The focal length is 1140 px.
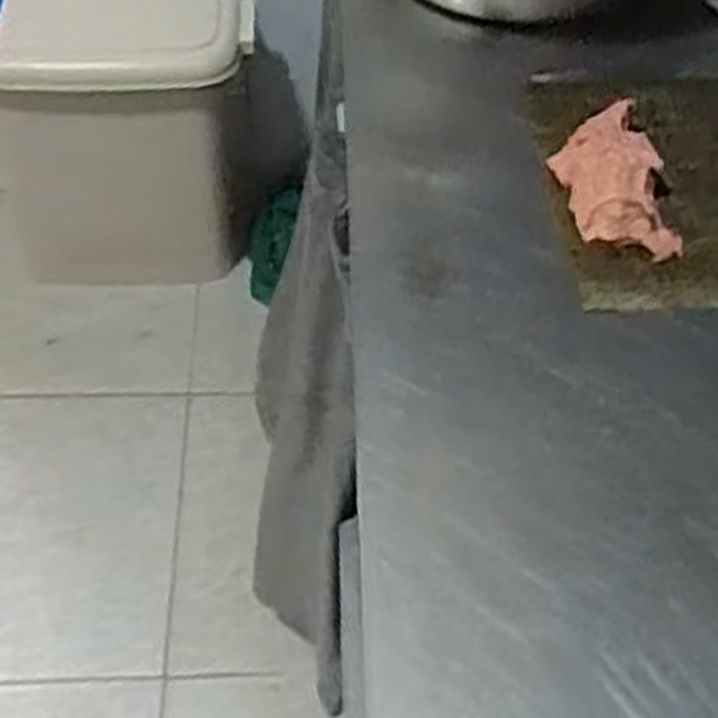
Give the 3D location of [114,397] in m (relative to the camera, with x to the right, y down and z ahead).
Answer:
(-0.329, 0.050, 1.586)

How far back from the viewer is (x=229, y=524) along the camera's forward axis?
1.419m

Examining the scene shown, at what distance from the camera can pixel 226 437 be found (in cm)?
151.6

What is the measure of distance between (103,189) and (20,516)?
504mm

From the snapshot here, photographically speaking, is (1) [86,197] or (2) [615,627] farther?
(1) [86,197]

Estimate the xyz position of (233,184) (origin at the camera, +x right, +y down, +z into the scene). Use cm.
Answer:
(-17.4, -24.2, 158.4)

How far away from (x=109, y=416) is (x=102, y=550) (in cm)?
20.5

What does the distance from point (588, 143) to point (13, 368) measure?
1109 millimetres

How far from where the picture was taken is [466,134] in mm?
748

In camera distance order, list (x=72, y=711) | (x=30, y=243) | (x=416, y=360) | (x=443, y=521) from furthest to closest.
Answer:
(x=30, y=243) > (x=72, y=711) > (x=416, y=360) > (x=443, y=521)

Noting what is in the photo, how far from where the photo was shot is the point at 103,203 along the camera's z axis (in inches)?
67.43

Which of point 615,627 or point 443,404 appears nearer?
point 615,627

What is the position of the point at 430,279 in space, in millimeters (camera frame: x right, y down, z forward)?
(40, -45, 641)

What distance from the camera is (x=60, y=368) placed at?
1604 mm

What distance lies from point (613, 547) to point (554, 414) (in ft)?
0.250

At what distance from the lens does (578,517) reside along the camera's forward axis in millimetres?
541

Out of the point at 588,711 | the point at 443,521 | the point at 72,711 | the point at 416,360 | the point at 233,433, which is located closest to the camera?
the point at 588,711

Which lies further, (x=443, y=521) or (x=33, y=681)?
(x=33, y=681)

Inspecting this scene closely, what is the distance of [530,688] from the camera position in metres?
0.496

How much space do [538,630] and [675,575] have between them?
71 mm

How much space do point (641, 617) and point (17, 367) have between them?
1.238 meters

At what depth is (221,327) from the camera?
1622 millimetres

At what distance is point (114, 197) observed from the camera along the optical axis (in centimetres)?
171.0
